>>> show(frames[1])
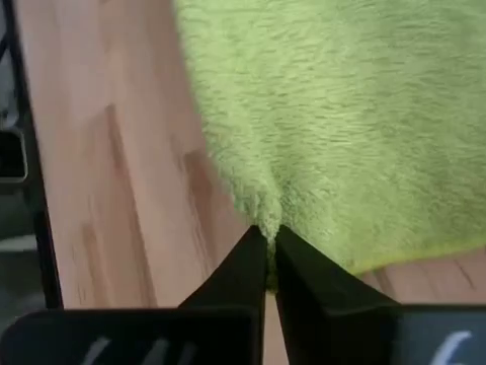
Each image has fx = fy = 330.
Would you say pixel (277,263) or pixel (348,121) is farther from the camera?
pixel (348,121)

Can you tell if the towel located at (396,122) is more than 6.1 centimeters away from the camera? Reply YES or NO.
YES

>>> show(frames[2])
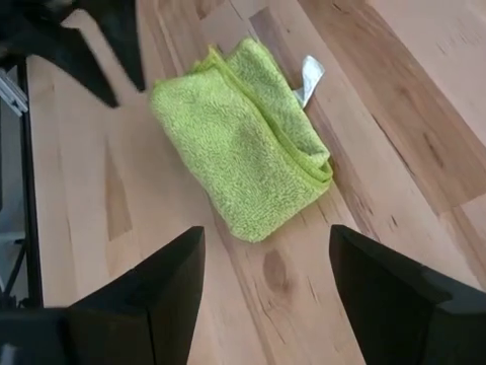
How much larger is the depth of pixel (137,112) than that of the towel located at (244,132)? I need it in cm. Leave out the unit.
11.8

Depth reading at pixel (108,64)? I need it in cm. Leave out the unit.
38.8

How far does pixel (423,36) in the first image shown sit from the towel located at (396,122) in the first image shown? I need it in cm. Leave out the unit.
3.3

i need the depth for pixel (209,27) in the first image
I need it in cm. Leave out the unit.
15.2

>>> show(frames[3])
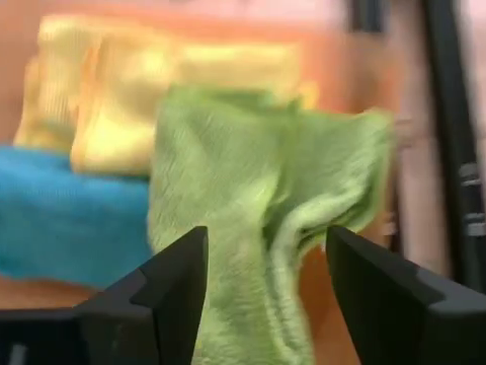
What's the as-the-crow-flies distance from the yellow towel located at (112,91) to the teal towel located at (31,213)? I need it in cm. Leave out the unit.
8.3

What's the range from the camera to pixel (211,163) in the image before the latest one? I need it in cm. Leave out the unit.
22.6

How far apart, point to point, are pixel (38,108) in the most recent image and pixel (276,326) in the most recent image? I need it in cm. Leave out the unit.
19.4

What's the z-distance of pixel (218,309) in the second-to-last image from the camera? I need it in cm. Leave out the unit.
24.5

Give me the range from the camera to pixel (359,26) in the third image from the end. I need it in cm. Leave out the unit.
13.4

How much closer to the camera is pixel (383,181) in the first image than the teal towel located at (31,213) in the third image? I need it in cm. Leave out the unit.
5.6

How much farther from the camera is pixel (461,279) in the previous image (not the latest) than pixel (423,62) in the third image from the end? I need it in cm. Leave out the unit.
6.2

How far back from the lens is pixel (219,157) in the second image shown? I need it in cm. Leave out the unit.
22.7

